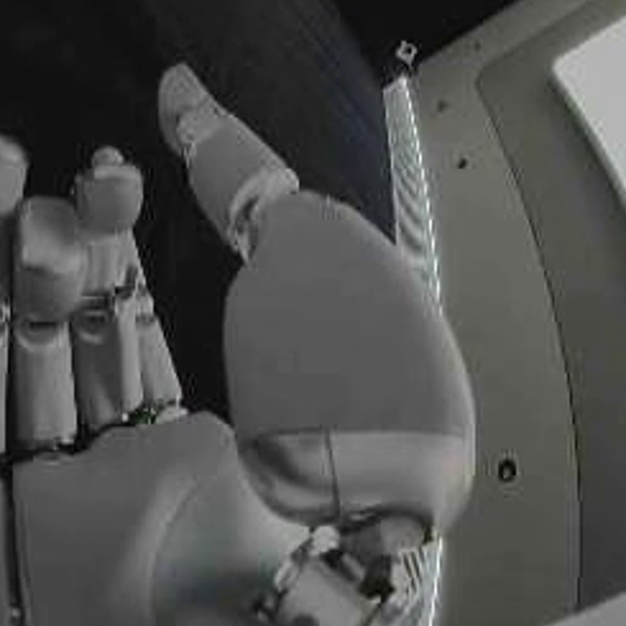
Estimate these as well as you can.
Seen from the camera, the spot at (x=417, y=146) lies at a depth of 2.28 m.
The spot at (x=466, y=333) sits 1.69 m from the camera.
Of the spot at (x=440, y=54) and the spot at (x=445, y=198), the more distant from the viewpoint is the spot at (x=440, y=54).
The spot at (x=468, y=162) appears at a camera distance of 2.01 m.
